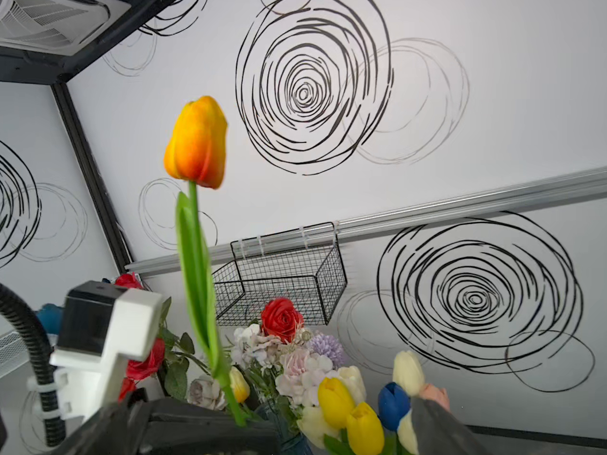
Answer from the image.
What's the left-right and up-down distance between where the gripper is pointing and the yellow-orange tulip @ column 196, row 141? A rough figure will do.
Slide 4 cm left and 5 cm up.
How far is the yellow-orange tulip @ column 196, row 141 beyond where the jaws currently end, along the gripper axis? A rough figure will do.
10 cm more.
